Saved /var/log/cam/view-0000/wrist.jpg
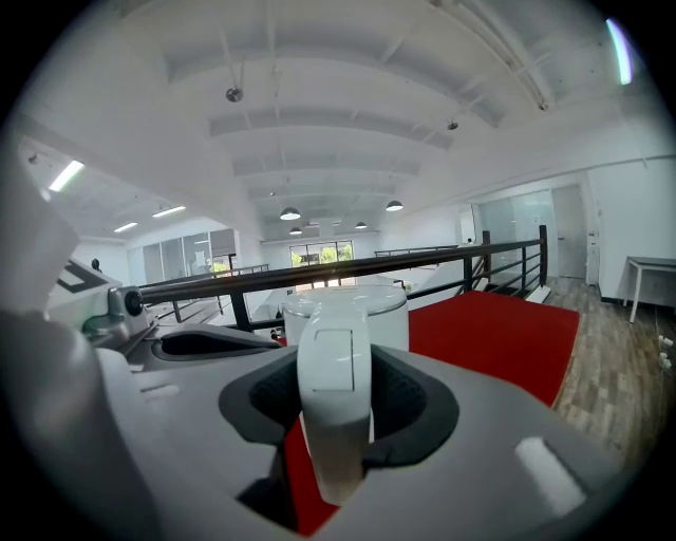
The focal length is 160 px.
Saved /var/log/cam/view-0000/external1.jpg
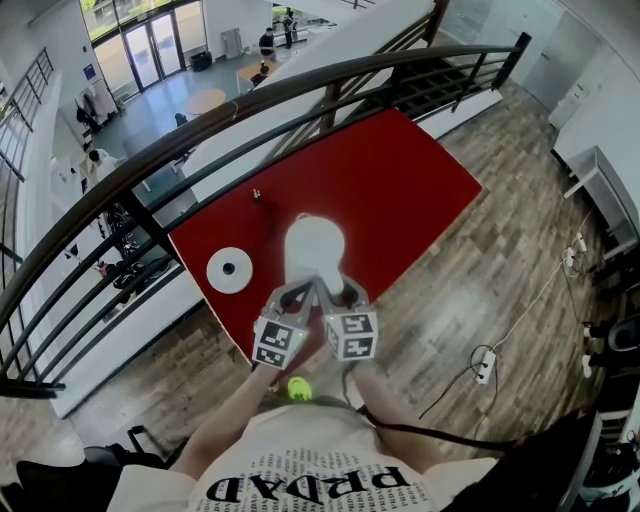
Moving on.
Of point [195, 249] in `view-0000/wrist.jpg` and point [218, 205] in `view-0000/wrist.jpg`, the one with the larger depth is point [195, 249] in `view-0000/wrist.jpg`.
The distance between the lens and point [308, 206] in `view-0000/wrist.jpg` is 6.25m.
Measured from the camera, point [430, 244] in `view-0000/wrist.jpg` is 4.93m away.
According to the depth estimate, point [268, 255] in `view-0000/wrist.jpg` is 6.62m from the camera.
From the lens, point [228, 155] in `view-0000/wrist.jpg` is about 2.78m away.
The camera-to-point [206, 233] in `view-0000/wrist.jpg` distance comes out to 4.18m.
